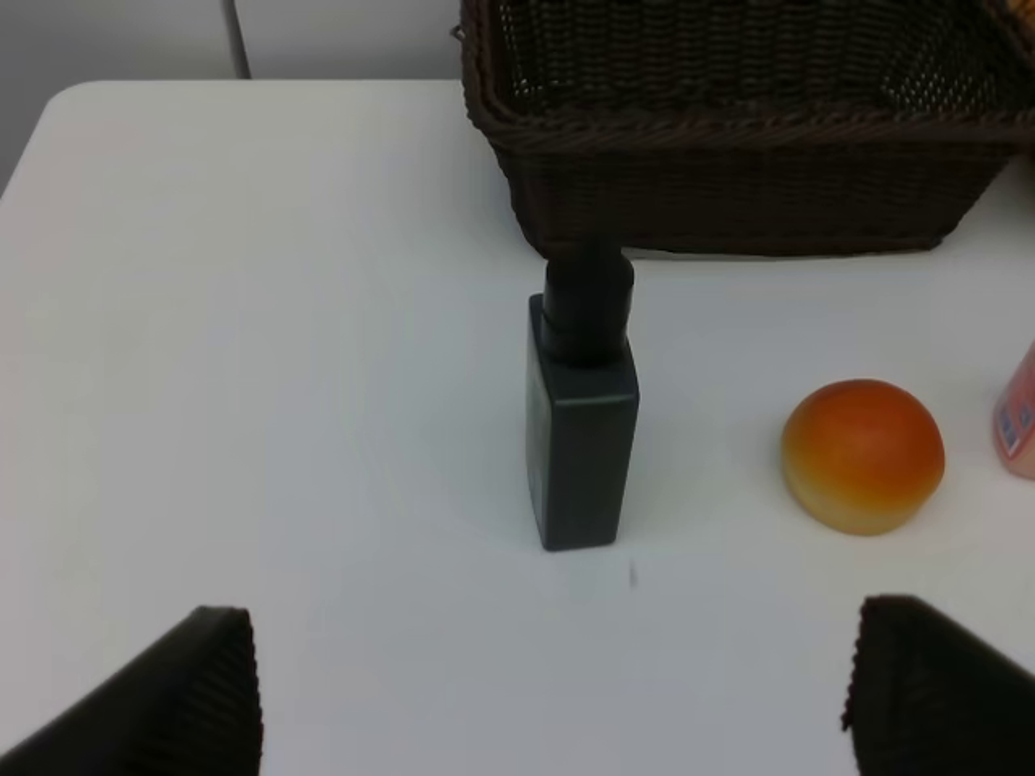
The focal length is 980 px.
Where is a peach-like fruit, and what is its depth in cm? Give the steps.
Position in the image: (864, 453)
Edge pixels: (805, 399), (917, 511)
Size in the image = √((917 - 805)² + (511 - 399)²) = 158 px
True size ≈ 6.5 cm
Depth = focal length × true size / size in the image = 980 × 6.5 / 158 = 40.3 cm
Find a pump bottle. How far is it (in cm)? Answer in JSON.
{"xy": [582, 414], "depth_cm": 34.2}
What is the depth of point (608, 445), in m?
0.362
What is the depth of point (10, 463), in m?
0.459
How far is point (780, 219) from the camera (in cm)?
53.6
